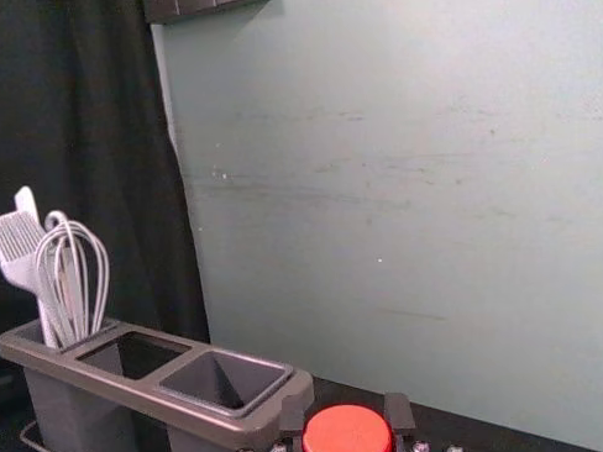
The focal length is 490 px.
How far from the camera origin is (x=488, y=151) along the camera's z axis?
0.67 m

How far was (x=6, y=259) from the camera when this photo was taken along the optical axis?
0.33 metres

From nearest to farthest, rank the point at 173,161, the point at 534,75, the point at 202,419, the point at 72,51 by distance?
the point at 202,419, the point at 534,75, the point at 72,51, the point at 173,161

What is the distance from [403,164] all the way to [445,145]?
0.234 ft

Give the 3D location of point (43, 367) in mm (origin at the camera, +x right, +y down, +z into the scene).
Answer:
(-166, 91, 313)

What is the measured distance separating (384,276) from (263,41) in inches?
17.40

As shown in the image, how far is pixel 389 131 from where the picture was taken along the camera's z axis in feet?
2.43

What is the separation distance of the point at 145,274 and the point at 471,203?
667 millimetres

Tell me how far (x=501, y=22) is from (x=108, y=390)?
0.61m

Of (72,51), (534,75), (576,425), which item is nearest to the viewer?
(534,75)

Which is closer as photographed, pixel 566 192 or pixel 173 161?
pixel 566 192

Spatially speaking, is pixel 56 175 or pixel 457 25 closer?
pixel 457 25

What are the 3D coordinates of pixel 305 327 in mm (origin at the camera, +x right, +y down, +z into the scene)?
(9, 196, 931)

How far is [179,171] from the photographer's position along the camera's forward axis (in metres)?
1.00

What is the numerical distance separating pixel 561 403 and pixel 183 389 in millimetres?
640

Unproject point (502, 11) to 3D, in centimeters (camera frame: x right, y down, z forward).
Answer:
(25.7, -27.4, 61.7)

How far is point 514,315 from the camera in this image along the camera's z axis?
0.71 metres

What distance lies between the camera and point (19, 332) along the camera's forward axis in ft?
1.15

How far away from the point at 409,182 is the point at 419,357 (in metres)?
0.30

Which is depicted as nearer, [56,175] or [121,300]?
[56,175]

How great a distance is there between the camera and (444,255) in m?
0.74

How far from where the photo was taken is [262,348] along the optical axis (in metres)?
1.01

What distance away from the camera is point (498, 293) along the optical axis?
0.71 metres
